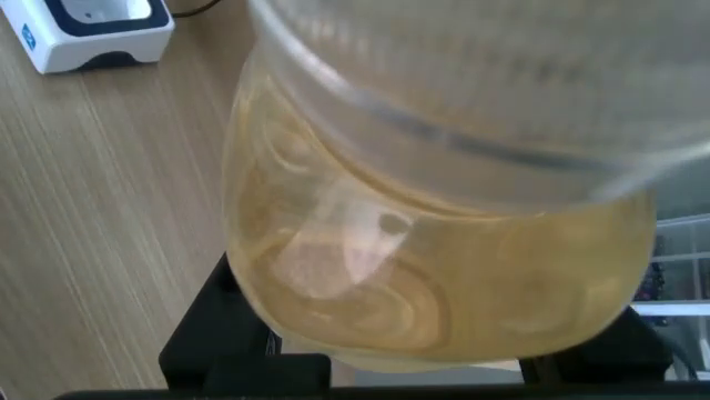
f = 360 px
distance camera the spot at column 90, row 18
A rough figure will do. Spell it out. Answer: twelve inches
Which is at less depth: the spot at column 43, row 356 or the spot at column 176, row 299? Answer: the spot at column 43, row 356
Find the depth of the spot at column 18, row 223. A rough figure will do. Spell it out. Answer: twelve inches
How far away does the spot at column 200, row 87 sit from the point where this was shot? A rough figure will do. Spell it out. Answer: seventeen inches
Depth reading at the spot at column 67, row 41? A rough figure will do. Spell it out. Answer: twelve inches
